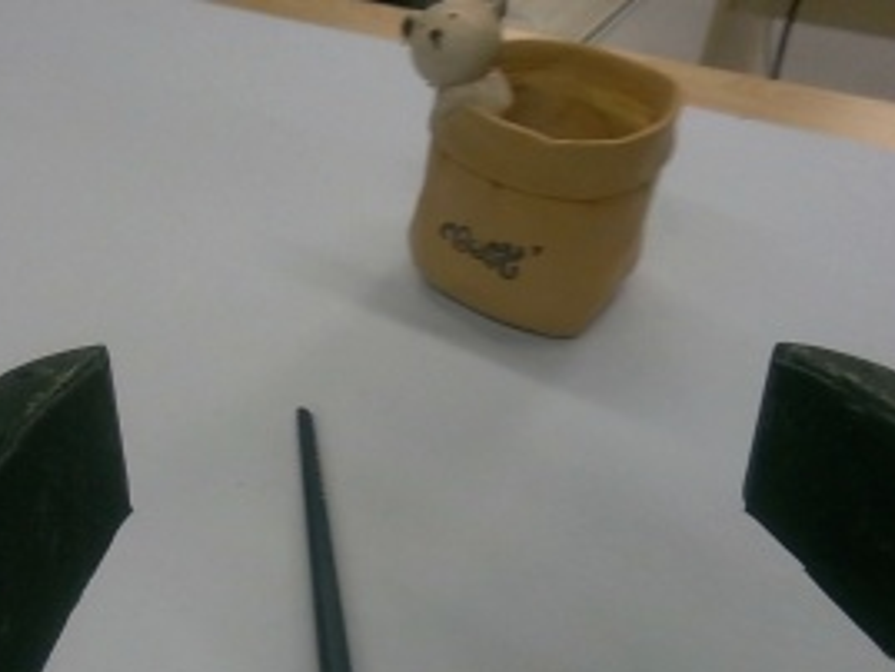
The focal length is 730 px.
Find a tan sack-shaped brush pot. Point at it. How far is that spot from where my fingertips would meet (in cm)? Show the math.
Where the fingertips would meet: at (442, 441), depth ≈ 11.2 cm
Tan sack-shaped brush pot: at (540, 174), depth ≈ 21.5 cm
Ahead = object depth - fingertip depth = 21.5 - 11.2 = 10.3 cm
Right of the fingertips ≈ 3.8 cm
Down from the fingertips ≈ -7.3 cm
Straight-line distance = sqrt(ahead^2 + right^2 + down^2) = sqrt(10.3^2 + 3.8^2 + (-7.3)^2) = 13.2 cm
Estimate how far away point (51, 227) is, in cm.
32.0
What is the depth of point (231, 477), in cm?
22.4
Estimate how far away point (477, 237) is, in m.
0.24
